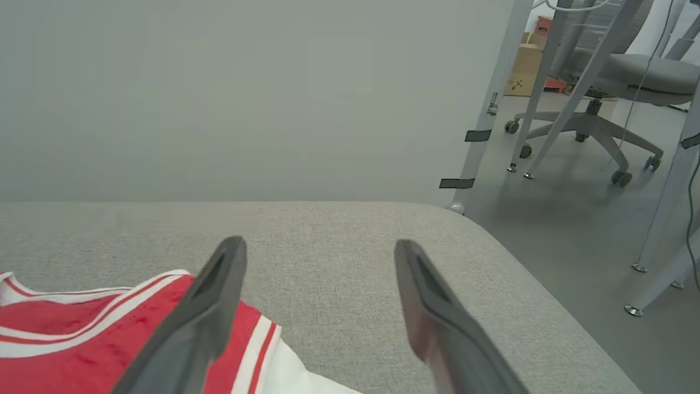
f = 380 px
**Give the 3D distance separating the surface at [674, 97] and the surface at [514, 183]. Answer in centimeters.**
61.7 cm or so.

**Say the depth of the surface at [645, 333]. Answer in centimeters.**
I'd estimate 91.5 cm.

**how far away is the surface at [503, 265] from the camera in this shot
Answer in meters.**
The camera is 0.389 m from the surface at [503, 265].

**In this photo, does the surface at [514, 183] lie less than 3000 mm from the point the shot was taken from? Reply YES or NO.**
YES

